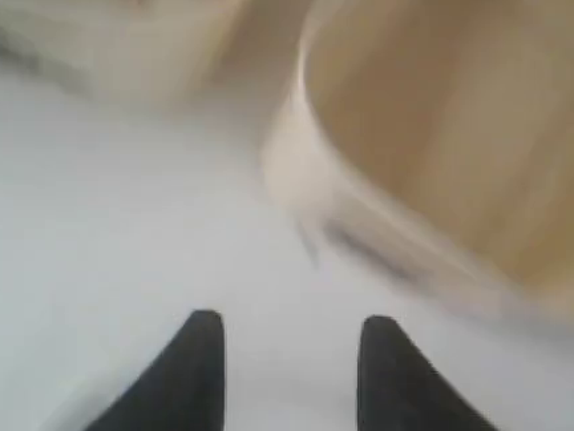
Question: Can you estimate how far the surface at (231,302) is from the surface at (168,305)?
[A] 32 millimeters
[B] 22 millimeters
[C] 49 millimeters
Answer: A

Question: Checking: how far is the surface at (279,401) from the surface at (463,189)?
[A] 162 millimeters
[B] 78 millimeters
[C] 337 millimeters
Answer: A

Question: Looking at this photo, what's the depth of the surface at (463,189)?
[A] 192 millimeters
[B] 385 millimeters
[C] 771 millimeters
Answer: B

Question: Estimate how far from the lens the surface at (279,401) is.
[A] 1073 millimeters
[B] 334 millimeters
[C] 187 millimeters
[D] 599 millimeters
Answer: B

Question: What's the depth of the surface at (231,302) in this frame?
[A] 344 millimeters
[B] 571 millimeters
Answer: A

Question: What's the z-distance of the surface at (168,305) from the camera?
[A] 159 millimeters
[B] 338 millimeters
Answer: B

